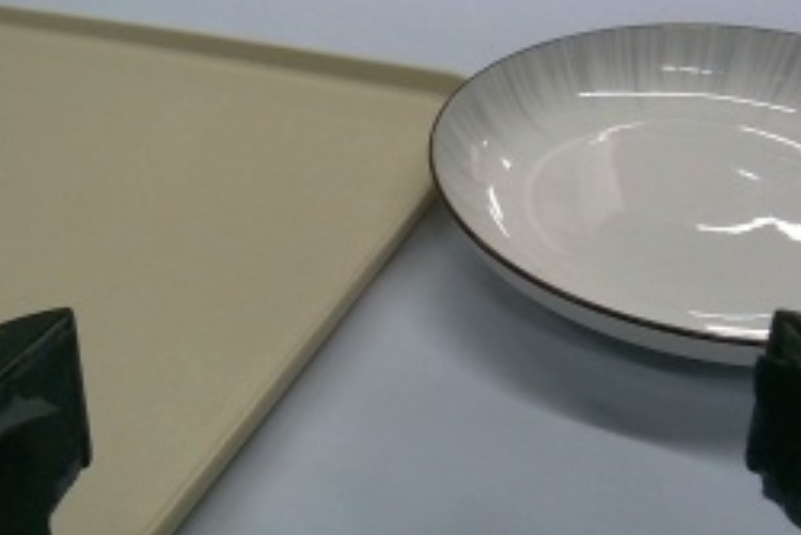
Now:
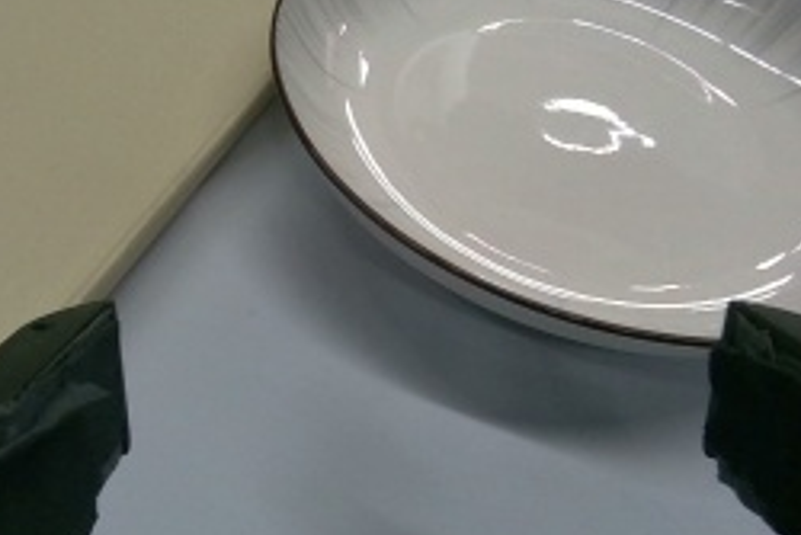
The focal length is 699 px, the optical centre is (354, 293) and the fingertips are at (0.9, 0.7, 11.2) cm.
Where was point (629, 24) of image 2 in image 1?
[736, 116]
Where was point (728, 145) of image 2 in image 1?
out of view
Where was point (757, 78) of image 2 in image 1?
out of view
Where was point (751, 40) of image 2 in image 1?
out of view
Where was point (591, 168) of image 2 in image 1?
[710, 231]
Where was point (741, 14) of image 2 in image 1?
out of view
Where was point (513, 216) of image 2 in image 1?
[640, 273]
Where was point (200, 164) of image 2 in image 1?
[378, 255]
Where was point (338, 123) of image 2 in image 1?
[484, 215]
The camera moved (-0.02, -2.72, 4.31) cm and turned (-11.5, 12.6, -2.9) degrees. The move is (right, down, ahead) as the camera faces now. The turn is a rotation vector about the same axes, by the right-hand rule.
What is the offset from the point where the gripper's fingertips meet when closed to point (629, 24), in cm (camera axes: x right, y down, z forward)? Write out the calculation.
Match in image 1: (736, 116)
Lens distortion: small
Without the rotation = (736, 116) rotated by (11.5, -12.6, 2.9) degrees = (585, -3)
Shift in x = 585 - 629 = -44 px
Pixels from centre = 585 - 354 = 231 px
Depth = (focal length * move right - pixels from centre * move ahead) / shift = (699 * (-0.02) - 231 * 4.31) / (-44) = (-13.98 - 995.61) / (-44) = -1009.59 / (-44) = 22.9 cm
Right of the camera: about 9.1 cm
Down from the camera: about -9.0 cm
Offset = (right, down, depth) - fingertips = (9.1, -9.0, 22.9) - (0.9, 0.7, 11.2) = (8.2, -9.7, 11.7) cm
Between the fingers? no
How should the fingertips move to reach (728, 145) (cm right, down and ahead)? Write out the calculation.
Match in image 1: out of view, so can't triangulate
Depth by eye: about 21.1 cm
Right of the camera = (x - centre x) * depth / focal length = (728 - 354) * 21.1 / 699 = 11.3 cm
Down from the camera = (y - centre y) * depth / focal length = (145 - 293) * 21.1 / 699 = -4.5 cm
Offset = (right, down, depth) - fingertips = (11.3, -4.5, 21.1) - (0.9, 0.7, 11.2) = (10.4, -5.2, 9.9) cm
Between the fingers? no
